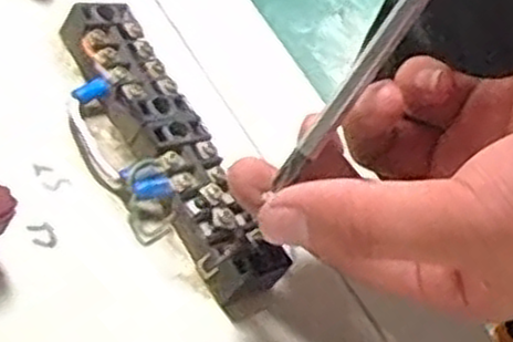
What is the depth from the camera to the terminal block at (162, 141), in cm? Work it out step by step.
Opposite edges: (67, 16), (257, 312)
True size across the view ≈ 11.9 cm
Size in the image = sqrt((257 - 67)^2 + (312 - 16)^2) = 352 px
Focal length ≈ 830 px
Distance = focal length * true size / size in the image = 830 * 11.9 / 352 = 28.1 cm
